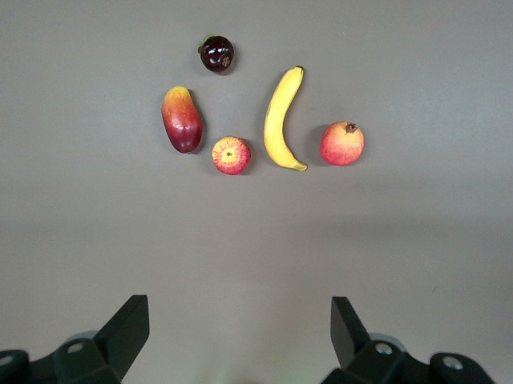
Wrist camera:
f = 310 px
To be horizontally centred in the wrist-camera photo, does the apple at (342, 140) need to move right or left?
a: right
b: left
b
Which sideways direction is away from the banana at (278, 151) for the gripper, left or right?
a: left
b: right
a
Does forward motion of 770 mm put the gripper's fingertips on the near side of the point level with the apple at (342, 140)?
a: Yes
b: No
b
